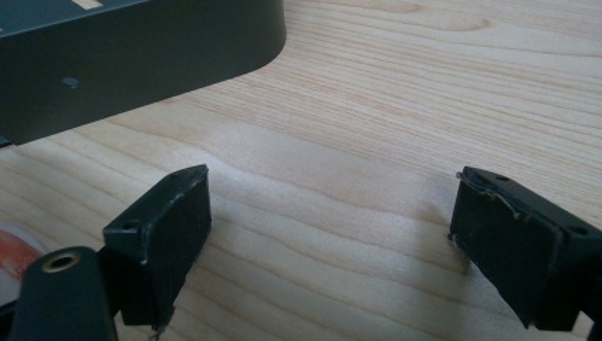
Is the separation between the spot at pixel <327, 118> and the camera under 0.06 m?
A) No B) Yes

A

Is the separation between the spot at pixel <526, 138> and the camera under 0.2 m?
A) Yes B) No

A

Is the separation between the spot at pixel <43, 130> and the camera under 0.05 m?
A) Yes B) No

B

